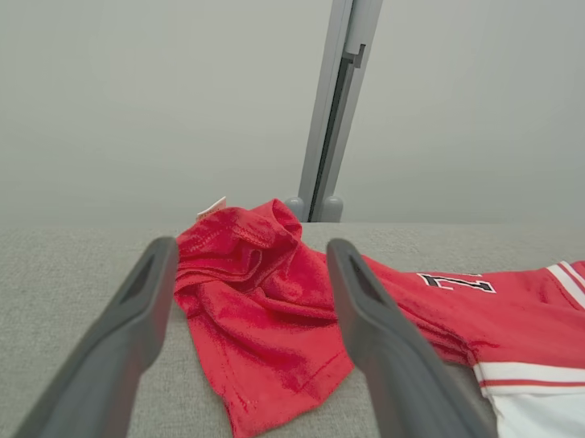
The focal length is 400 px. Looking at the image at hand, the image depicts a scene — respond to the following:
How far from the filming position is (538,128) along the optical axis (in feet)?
2.417

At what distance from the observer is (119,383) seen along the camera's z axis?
6.4 centimetres

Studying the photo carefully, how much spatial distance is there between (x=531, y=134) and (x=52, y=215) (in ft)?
2.778

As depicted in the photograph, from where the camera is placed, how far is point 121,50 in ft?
1.682

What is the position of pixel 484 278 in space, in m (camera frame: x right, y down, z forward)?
(0.159, 0.050, 0.339)

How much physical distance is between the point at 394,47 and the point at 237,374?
551mm

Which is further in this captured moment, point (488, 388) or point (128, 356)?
point (488, 388)

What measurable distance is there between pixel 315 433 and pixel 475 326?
11.9 cm

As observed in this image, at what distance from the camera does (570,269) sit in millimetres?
338

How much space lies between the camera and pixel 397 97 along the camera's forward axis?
65.3 centimetres

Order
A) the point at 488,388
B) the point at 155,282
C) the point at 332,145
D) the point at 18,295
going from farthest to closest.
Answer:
the point at 332,145 → the point at 18,295 → the point at 488,388 → the point at 155,282

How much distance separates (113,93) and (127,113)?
3.3 centimetres

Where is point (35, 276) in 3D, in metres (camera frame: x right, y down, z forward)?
(-0.194, 0.044, 0.281)

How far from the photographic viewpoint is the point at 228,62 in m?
0.557

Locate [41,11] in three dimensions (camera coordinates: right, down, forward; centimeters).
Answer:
(-31.5, -26.2, 46.6)

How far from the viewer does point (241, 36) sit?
54.3cm

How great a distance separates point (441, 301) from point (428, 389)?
0.705 ft

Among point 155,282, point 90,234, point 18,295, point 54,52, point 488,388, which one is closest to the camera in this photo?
point 155,282

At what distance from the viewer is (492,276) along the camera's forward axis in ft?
1.134

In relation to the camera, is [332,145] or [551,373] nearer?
[551,373]

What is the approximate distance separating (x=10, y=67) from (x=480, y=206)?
0.834 meters

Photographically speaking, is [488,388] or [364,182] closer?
[488,388]

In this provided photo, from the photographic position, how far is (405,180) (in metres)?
0.745
